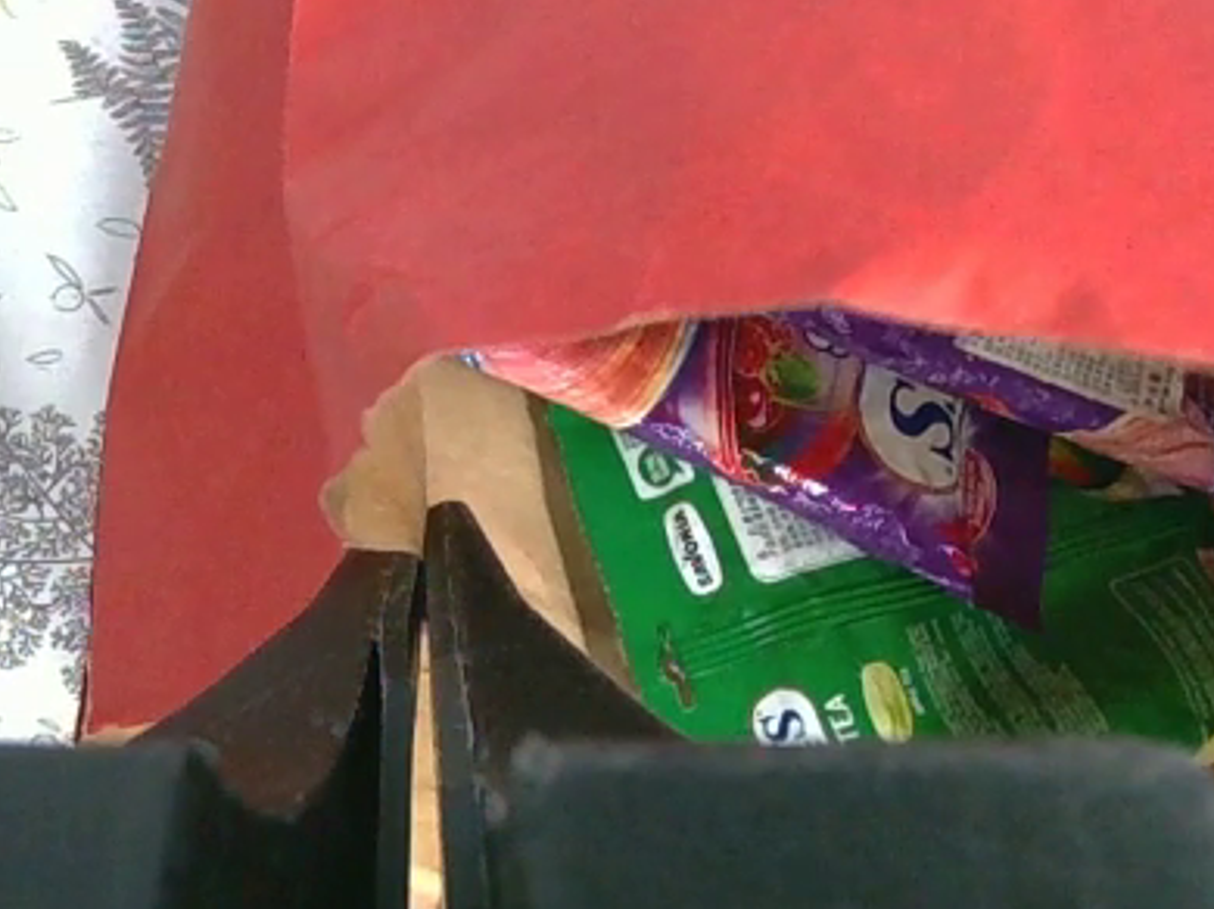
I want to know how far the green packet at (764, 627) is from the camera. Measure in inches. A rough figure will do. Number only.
11
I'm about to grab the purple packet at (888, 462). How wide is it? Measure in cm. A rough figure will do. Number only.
4
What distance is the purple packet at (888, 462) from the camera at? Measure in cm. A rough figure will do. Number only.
27
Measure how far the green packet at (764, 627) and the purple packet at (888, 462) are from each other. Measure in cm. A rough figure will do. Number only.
5
